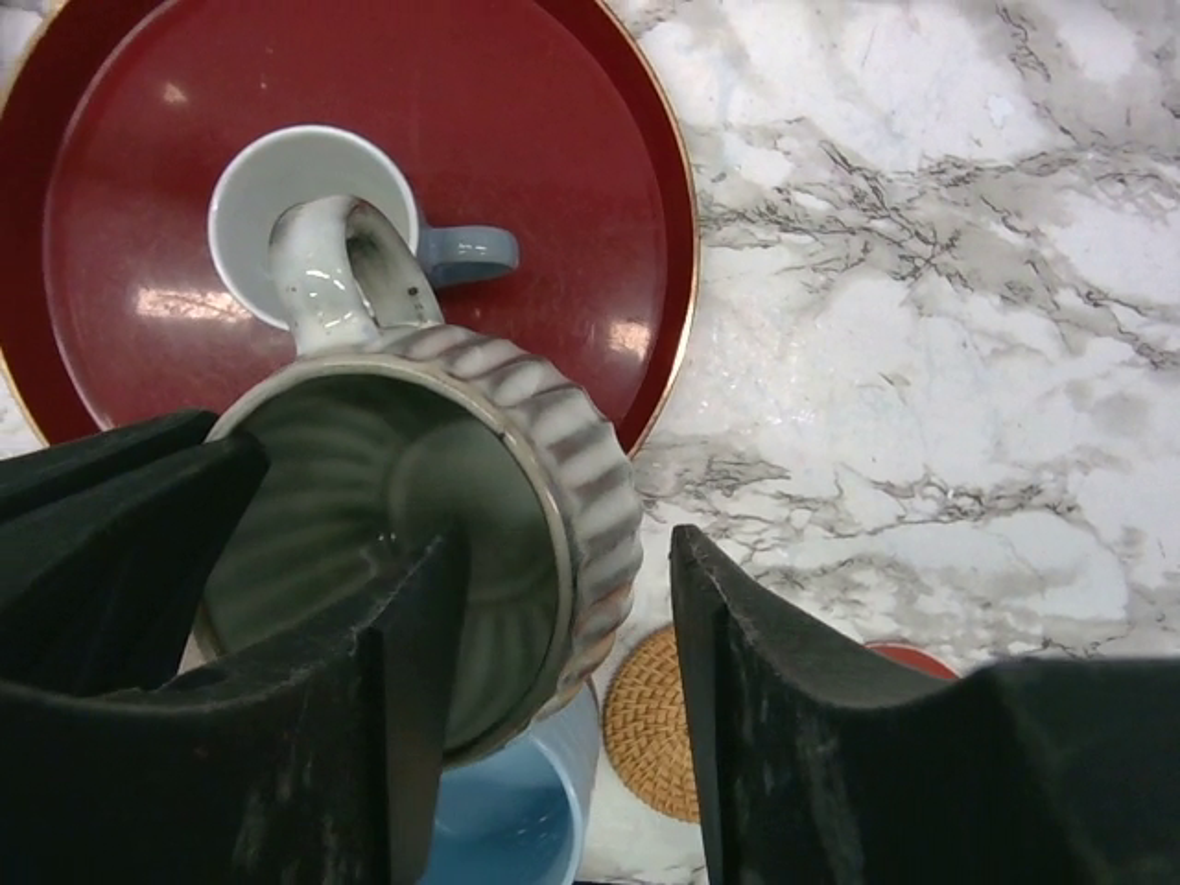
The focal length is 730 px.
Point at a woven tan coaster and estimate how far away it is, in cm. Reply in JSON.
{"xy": [646, 727], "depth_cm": 34.0}
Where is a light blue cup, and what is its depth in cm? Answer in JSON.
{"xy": [513, 810], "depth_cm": 31.5}
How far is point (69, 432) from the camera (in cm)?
31.3
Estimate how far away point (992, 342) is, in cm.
34.0
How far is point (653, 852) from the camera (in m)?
0.35
